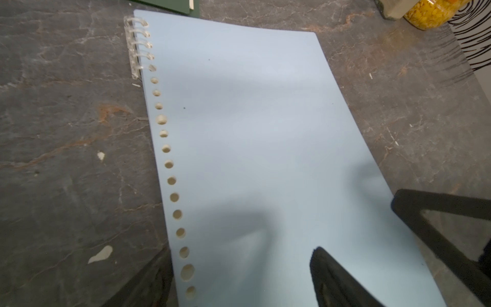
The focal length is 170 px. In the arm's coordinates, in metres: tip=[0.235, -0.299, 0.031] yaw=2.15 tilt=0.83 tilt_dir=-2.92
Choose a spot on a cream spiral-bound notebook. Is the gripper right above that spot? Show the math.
Cream spiral-bound notebook: at (273, 186)
Where the gripper would land: (236, 247)
Gap right in the picture ≈ 0.028 m
Gap up in the picture ≈ 0.037 m
Picture right, in the arm's axes = (cos(yaw), sin(yaw)) = (cos(2.15), sin(2.15)) = (-0.547, 0.837)
Picture up, in the arm's axes = (-sin(yaw), cos(yaw)) = (-0.837, -0.547)
Move = gap right * picture right + gap up * picture up = 0.028 * (-0.547, 0.837) + 0.037 * (-0.837, -0.547) = (-0.046, 0.003) m
Target = tip + move = (0.235, -0.299) + (-0.046, 0.003) = (0.189, -0.296) m
Distance to move = sqrt((-0.046)^2 + 0.003^2) = 0.046 m
Lined up (within 0.02 m)? 0.046 >= 0.02, so no
